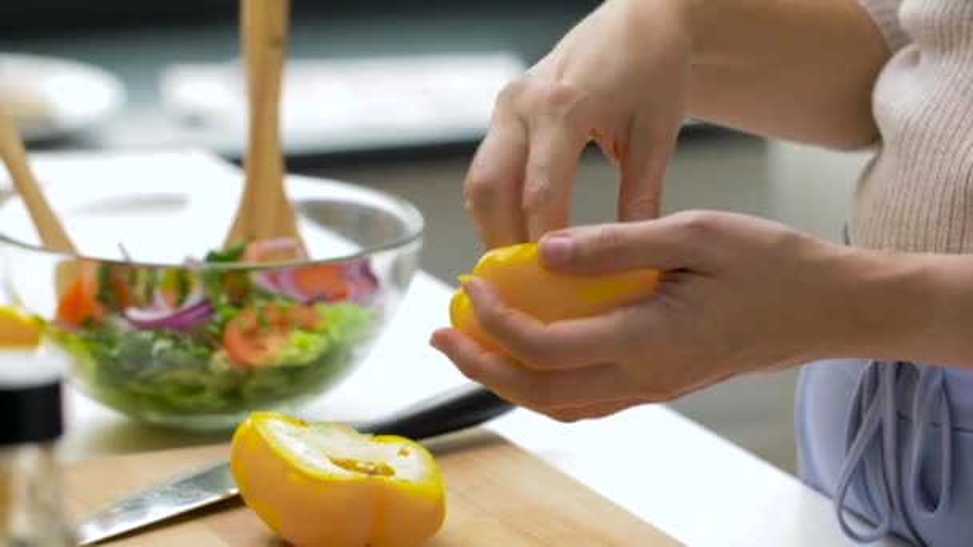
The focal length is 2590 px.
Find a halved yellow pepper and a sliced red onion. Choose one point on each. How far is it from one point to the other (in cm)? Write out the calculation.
Halved yellow pepper: pixel (546, 290), depth ≈ 109.5 cm
Sliced red onion: pixel (170, 317), depth ≈ 128.3 cm
Gap in the image plane ≈ 18.3 cm
Depth gap = 128.3 - 109.5 = 18.8 cm
Straight-line distance = sqrt(gap in the image plane^2 + depth gap^2) = sqrt(18.3^2 + 18.8^2) = 26.2 cm
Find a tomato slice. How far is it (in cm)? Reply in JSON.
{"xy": [264, 331], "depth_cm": 129.8}
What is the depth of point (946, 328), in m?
1.085
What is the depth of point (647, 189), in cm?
117.8
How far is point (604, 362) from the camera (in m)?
1.070
